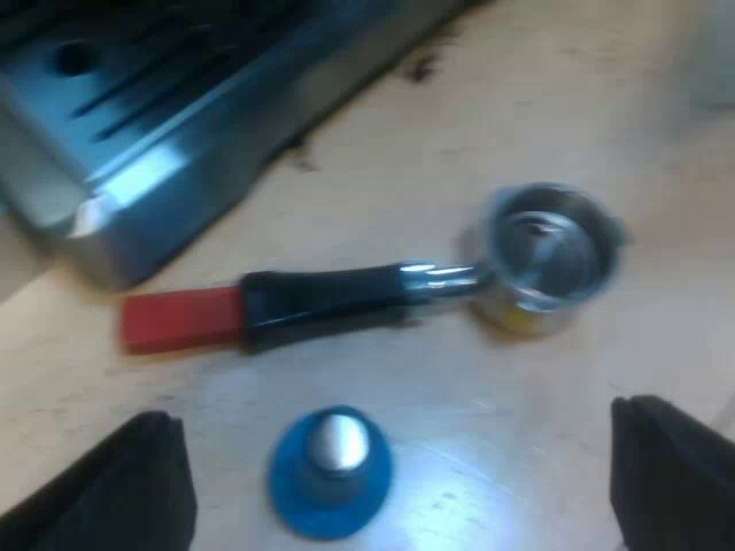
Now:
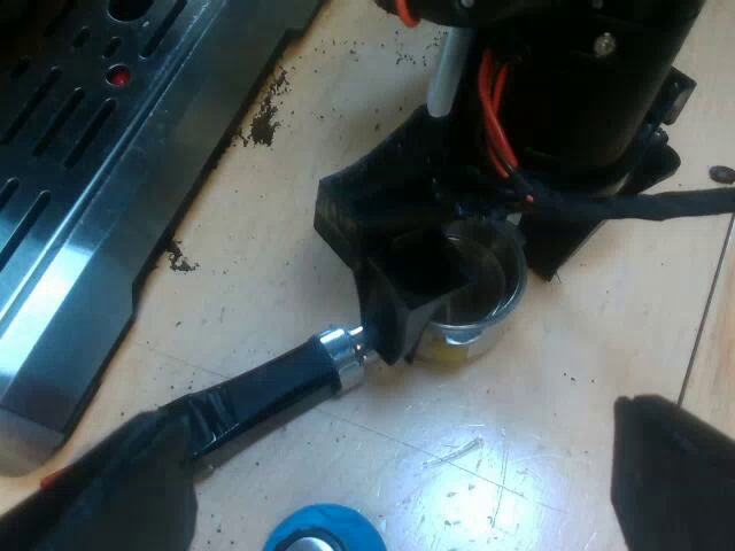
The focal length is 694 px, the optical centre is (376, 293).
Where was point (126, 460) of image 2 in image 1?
on the gripper
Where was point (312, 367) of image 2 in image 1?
[383, 289]
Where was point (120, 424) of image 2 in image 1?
[202, 279]
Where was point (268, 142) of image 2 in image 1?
[418, 81]
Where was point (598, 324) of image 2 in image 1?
[664, 351]
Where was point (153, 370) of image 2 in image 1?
[245, 245]
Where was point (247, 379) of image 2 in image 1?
[325, 277]
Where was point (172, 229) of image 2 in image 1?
[304, 130]
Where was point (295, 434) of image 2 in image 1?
[348, 344]
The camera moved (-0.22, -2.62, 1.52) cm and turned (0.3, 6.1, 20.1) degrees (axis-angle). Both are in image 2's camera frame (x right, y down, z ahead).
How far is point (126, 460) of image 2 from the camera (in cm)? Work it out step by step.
In image 1: it moves with the camera, so can't triangulate
Depth ≈ 9.6 cm
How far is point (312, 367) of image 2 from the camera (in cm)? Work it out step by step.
In image 1: (383, 289)
Lens distortion: small
Corrected for the turn = (383, 289) rotated by (-0.3, -6.1, -20.1) degrees = (309, 303)
Parallax in y = 303 - 367 = -64 px
Pixels from centre = 303 - 293 = 10 px
Depth = (focal length · move down - pixels from centre · move ahead) / parallax = (694 · (-2.62) - 10 · 1.52) / (-64) = (-1818.28 - 15.2) / (-64) = -1833.48 / (-64) = 28.6 cm
